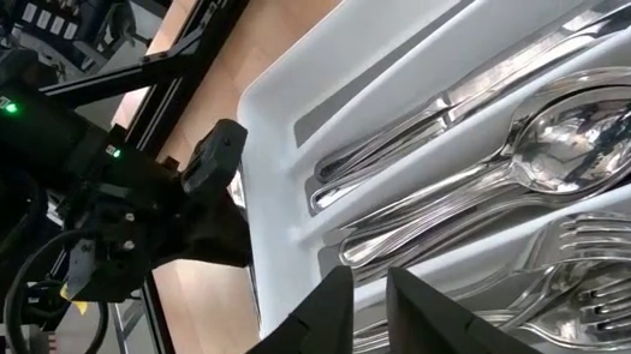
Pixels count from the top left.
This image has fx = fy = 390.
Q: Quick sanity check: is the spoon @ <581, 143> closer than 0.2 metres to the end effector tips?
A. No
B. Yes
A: B
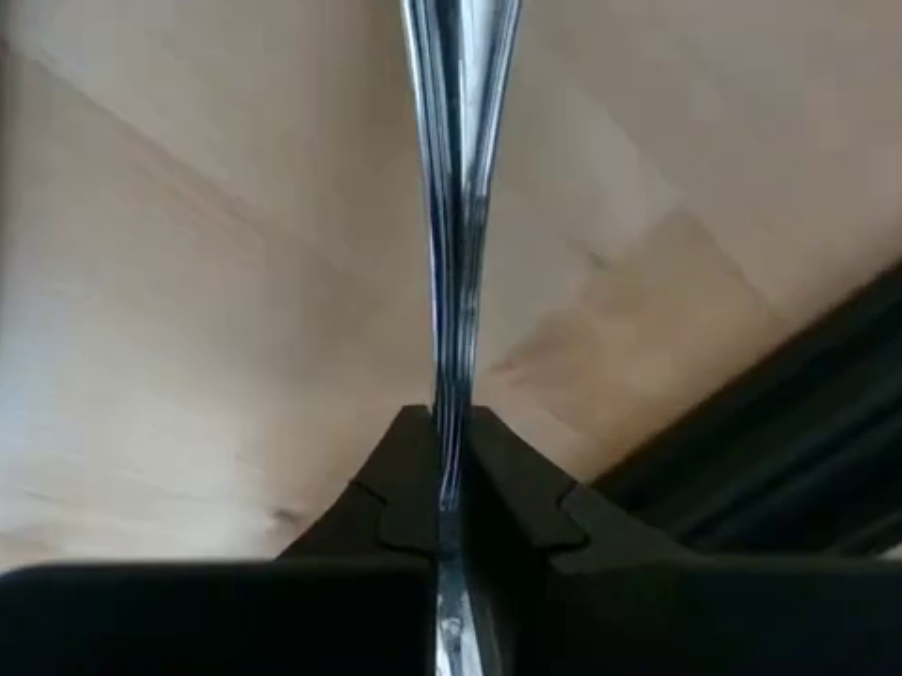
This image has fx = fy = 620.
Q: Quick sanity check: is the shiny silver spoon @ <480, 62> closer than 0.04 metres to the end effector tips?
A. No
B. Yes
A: A
